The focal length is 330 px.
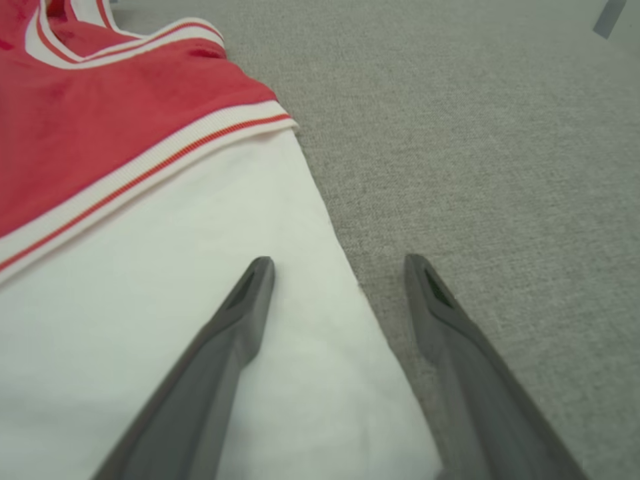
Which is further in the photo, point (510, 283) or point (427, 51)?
point (427, 51)

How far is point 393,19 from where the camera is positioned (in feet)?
0.698

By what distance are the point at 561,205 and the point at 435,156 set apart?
0.050 meters

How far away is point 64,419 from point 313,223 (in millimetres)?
88

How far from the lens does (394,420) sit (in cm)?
8.2

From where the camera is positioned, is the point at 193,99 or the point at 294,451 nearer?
the point at 294,451

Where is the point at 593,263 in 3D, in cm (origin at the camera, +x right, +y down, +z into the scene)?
(9.2, 0.8, 10.6)

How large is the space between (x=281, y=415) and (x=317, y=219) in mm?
60

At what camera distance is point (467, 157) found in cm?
13.3

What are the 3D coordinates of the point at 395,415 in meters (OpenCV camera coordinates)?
(0.019, 0.045, 0.082)

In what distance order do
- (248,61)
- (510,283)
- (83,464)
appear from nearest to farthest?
1. (83,464)
2. (510,283)
3. (248,61)

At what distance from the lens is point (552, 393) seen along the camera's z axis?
0.085 metres

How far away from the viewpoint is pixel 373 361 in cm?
8.9

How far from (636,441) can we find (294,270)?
0.335 feet

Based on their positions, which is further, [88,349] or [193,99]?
[193,99]

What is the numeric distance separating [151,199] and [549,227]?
14.2 cm

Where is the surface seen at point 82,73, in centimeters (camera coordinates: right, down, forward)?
(-11.5, -8.0, 15.6)

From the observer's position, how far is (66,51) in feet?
0.565

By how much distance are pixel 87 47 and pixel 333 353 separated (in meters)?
0.204

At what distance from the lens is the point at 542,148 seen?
0.137 metres

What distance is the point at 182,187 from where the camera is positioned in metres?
0.120

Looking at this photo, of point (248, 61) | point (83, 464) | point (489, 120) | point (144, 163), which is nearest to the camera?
point (83, 464)

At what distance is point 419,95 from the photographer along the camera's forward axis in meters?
0.158
